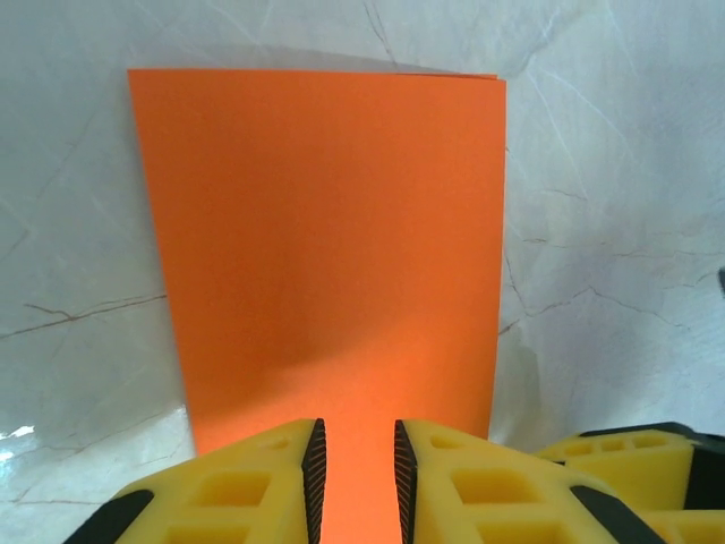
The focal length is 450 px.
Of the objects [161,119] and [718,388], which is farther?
[718,388]

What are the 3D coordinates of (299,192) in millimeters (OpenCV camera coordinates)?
(-13, -18, 101)

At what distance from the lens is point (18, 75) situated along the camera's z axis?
0.236 ft

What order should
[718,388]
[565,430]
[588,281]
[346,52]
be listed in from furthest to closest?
[718,388] > [565,430] > [588,281] > [346,52]

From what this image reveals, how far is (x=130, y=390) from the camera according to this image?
0.310 ft

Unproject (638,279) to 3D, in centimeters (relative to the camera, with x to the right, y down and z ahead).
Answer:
(12.1, 0.3, 18.9)

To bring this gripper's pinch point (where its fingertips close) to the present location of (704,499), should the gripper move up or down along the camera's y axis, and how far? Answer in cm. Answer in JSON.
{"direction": "down", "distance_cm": 3.9}

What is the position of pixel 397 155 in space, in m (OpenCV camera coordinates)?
(0.010, -0.029, 0.111)

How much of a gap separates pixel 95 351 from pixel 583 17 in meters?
0.16

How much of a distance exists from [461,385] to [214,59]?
0.12m

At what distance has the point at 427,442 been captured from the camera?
77 mm

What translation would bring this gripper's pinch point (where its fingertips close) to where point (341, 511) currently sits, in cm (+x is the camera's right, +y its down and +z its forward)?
(-0.5, 3.7, 4.1)

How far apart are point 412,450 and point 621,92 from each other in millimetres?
143

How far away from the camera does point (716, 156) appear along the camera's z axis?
0.19m

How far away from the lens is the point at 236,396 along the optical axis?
0.11 metres

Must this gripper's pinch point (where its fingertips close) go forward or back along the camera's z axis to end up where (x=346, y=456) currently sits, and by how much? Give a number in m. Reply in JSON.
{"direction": "forward", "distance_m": 0.035}

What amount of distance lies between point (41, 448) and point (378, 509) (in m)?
0.10

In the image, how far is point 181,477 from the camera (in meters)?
0.07

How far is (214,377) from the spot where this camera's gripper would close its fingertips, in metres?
0.04

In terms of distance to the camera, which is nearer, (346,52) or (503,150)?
(346,52)

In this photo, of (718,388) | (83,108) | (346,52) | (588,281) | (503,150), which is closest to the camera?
(83,108)

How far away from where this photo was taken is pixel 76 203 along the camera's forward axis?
81mm

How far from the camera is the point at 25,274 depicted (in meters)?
0.08

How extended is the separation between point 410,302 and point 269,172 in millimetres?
53

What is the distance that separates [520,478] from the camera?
67 millimetres

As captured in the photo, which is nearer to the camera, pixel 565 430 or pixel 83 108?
pixel 83 108

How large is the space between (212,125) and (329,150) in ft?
0.09
